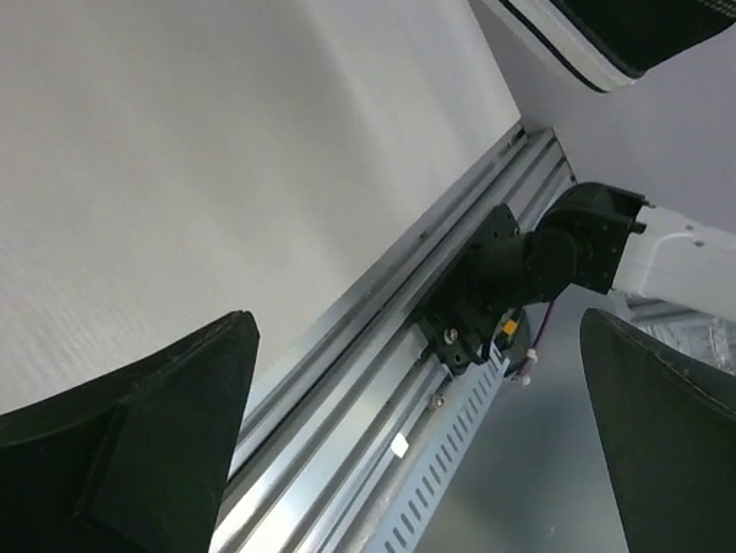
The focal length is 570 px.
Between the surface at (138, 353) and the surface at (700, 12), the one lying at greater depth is the surface at (138, 353).
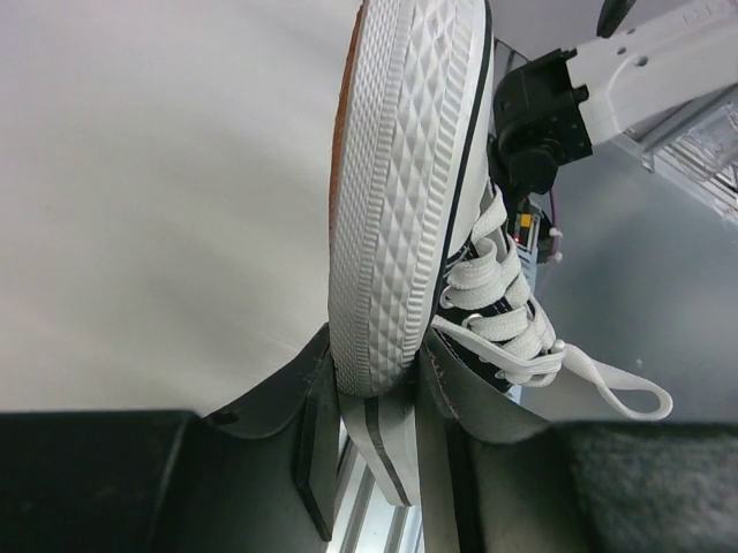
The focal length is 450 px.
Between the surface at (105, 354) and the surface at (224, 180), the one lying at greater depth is the surface at (224, 180).
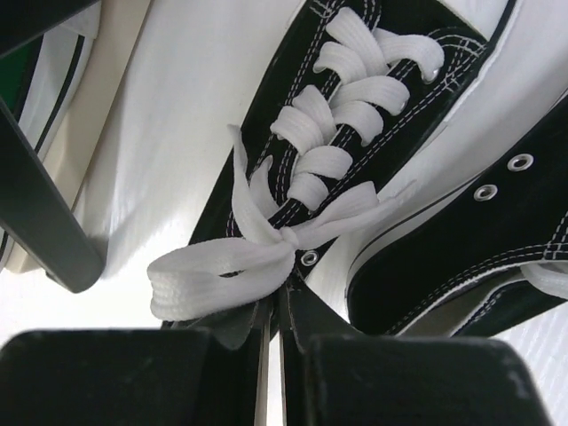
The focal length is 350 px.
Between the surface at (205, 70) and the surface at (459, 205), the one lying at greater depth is the surface at (205, 70).
